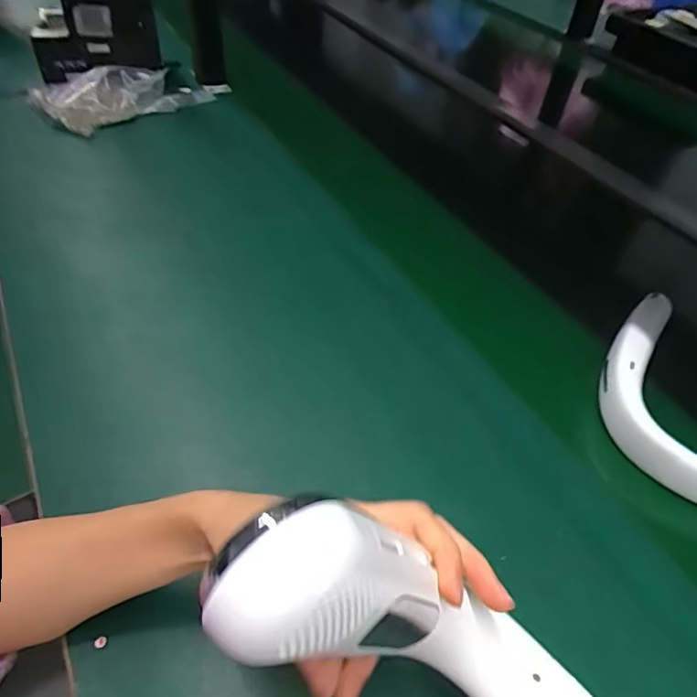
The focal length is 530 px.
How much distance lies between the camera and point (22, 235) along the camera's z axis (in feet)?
1.925

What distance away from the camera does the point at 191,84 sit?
2.817 ft

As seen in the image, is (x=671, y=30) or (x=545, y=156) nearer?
(x=671, y=30)

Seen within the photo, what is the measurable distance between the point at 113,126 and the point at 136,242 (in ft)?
0.933

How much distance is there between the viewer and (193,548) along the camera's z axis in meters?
0.286

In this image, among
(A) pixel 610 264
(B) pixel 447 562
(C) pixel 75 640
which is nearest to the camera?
(B) pixel 447 562

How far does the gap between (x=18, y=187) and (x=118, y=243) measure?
0.165 metres

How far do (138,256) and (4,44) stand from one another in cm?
61.2

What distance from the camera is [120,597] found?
30.6 centimetres

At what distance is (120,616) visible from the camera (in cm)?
33.9

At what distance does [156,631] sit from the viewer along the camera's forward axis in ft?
1.094

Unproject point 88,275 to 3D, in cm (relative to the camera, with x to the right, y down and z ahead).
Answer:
(-27.2, -7.6, 55.4)

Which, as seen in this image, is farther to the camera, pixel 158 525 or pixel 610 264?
pixel 610 264

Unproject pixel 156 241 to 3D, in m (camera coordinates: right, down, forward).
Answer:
(-0.212, -0.119, 0.585)

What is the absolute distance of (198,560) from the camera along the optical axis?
0.944 ft

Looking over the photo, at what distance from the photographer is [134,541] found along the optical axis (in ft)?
0.961

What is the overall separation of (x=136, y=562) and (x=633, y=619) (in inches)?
12.59

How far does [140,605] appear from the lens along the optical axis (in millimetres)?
349

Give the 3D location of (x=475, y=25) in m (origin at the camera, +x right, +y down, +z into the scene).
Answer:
(0.466, -1.191, 1.949)

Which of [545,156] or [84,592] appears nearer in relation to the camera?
[84,592]

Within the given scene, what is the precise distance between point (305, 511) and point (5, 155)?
2.415 feet

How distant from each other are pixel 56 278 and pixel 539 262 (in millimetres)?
1774

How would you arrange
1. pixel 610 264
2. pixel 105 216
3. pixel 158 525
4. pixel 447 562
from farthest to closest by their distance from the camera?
1. pixel 610 264
2. pixel 105 216
3. pixel 158 525
4. pixel 447 562
